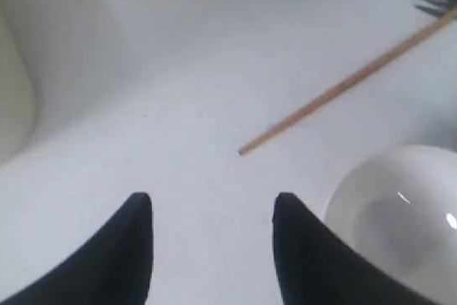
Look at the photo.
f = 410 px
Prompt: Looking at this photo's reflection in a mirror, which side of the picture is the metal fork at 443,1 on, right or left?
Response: left

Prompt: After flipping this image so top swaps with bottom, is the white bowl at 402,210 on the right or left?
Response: right

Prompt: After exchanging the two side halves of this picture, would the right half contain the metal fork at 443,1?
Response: no

